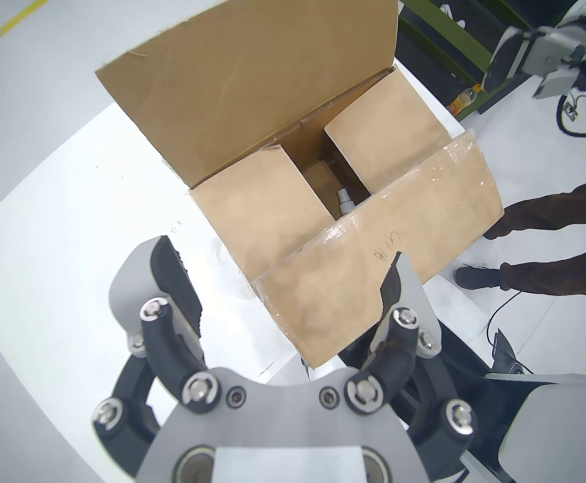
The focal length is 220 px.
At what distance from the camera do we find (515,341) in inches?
39.63

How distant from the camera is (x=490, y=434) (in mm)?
450

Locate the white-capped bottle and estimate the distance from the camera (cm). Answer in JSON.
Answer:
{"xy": [344, 201], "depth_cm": 38.0}

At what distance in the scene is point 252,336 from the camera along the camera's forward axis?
37.5 cm

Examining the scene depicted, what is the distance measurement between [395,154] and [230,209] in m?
0.23

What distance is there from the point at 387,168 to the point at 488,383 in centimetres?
65.7

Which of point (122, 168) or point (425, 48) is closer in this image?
point (122, 168)

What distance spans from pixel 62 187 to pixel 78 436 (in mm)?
454

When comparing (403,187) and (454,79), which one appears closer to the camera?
(403,187)

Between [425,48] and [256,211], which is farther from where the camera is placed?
[425,48]

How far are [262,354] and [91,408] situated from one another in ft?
1.04

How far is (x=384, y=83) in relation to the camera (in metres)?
0.28

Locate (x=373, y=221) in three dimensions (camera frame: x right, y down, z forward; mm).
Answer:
(101, -26, 247)

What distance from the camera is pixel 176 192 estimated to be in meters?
0.40

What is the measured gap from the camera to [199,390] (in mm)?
57

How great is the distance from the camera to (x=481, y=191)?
0.854 ft

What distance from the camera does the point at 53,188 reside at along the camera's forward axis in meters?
0.38

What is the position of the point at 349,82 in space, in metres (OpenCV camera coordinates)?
(0.080, -0.197, 0.259)
